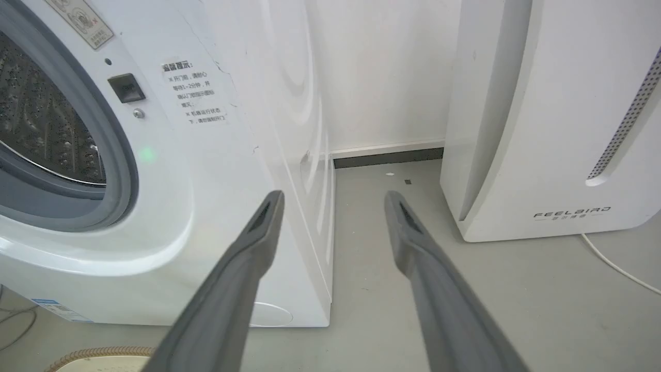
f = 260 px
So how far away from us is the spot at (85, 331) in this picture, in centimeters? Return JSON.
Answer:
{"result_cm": 56.4}
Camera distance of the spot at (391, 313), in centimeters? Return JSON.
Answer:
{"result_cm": 49.7}
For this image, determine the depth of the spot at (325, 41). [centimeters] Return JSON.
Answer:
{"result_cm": 62.4}
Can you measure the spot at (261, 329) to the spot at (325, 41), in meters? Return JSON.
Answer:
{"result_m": 0.672}
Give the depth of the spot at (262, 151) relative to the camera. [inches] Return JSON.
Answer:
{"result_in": 8.9}
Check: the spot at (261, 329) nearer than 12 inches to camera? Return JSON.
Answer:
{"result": false}
